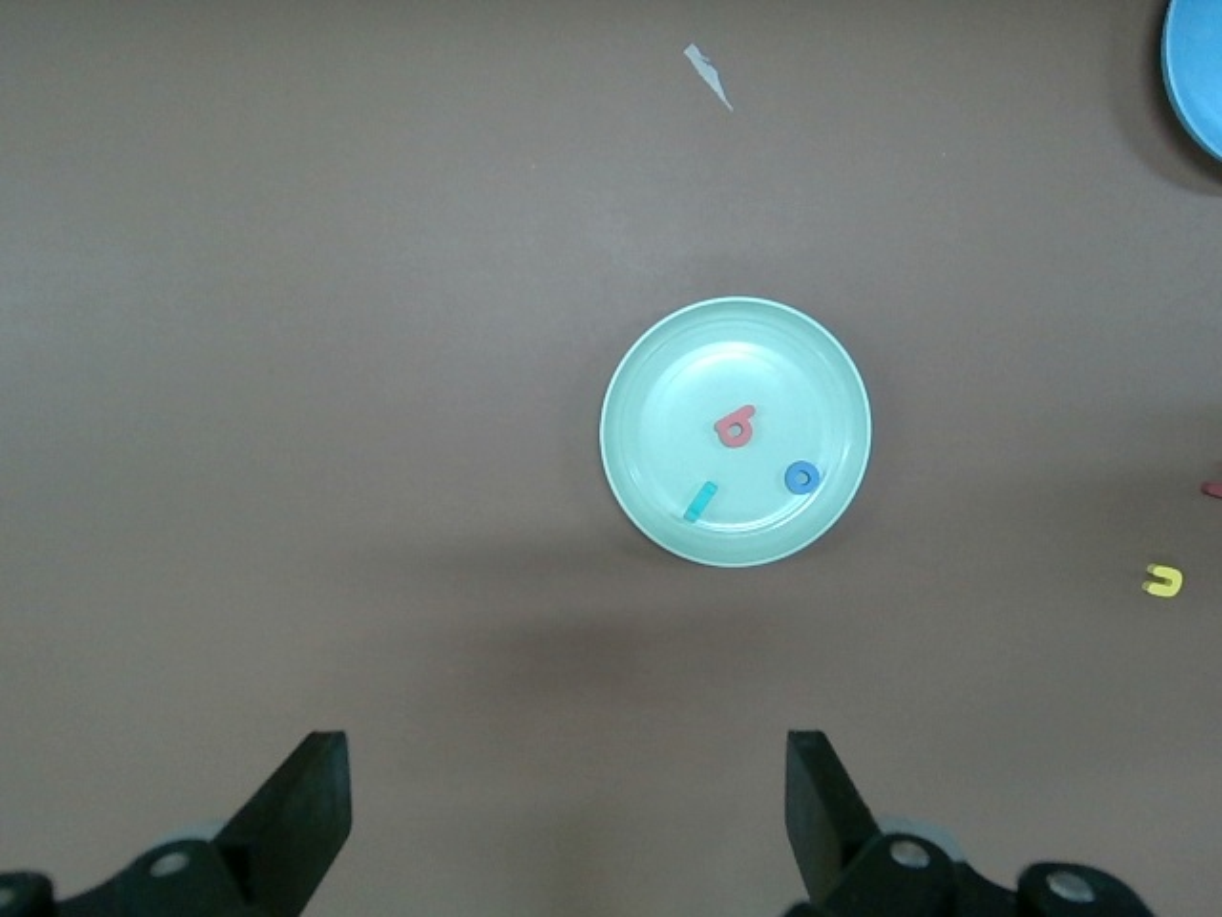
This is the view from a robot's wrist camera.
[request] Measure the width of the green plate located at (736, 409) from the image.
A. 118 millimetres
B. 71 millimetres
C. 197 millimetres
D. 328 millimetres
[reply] C
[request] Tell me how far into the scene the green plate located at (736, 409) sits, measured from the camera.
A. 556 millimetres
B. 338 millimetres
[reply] A
